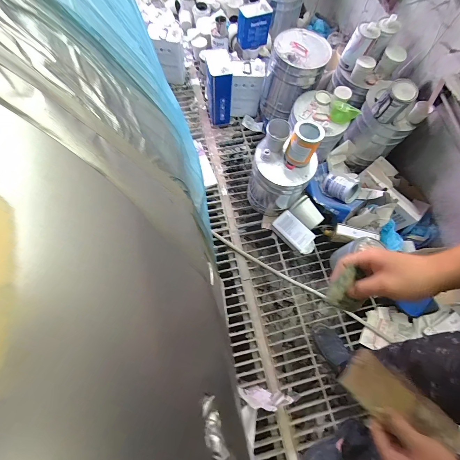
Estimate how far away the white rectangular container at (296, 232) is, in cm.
119.6
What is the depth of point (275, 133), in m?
0.920
